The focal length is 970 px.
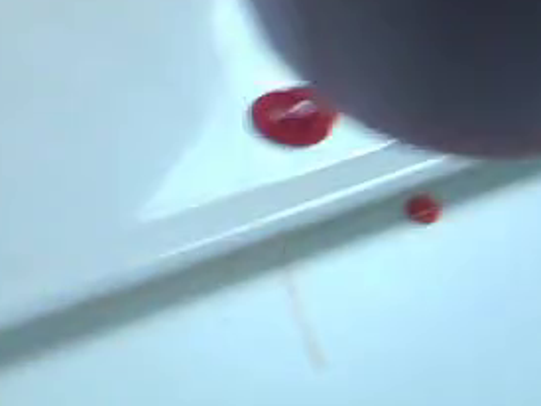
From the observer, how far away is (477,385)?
0.245m

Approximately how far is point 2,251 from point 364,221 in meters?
0.099

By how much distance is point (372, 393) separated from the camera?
0.795 ft

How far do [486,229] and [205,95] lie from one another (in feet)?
0.303

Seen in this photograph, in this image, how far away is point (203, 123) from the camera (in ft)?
0.940

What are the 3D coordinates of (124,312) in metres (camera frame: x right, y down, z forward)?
(-0.038, 0.028, 0.253)

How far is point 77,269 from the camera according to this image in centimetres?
25.9

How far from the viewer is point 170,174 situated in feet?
0.907

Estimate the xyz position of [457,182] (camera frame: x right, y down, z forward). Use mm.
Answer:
(54, -6, 278)

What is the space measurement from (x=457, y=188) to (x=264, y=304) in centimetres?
6.7

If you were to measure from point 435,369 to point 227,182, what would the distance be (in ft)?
0.256

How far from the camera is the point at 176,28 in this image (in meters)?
0.306

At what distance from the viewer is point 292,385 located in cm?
24.3

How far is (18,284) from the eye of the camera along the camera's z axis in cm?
25.6

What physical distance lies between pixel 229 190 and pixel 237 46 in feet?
0.177

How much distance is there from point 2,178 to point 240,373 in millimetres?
89

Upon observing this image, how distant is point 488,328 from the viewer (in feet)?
0.831

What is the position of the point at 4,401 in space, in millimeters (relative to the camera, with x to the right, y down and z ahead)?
(-65, 48, 241)
